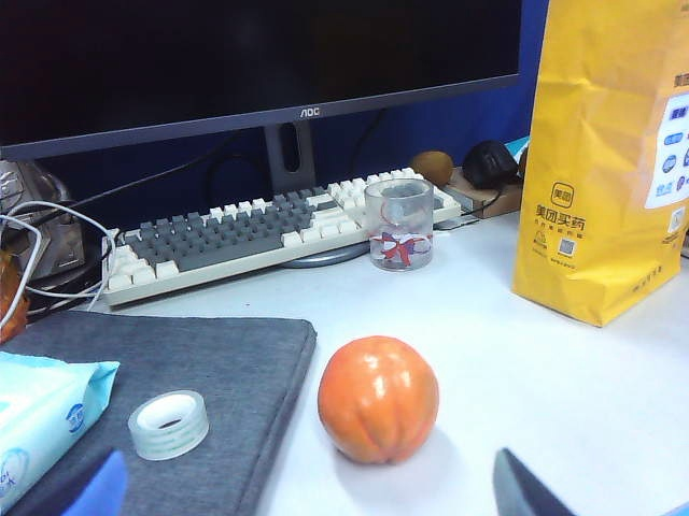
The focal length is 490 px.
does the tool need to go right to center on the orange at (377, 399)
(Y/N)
Y

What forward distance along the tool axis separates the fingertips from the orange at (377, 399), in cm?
14.0 cm

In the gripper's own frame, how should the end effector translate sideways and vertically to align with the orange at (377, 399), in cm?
2.1 cm to the right / 12.5 cm down

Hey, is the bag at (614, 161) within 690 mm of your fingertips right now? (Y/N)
Y

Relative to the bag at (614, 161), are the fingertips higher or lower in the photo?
lower

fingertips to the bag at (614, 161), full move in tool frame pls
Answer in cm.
20.4 cm to the right / 3.7 cm down / 30.0 cm forward

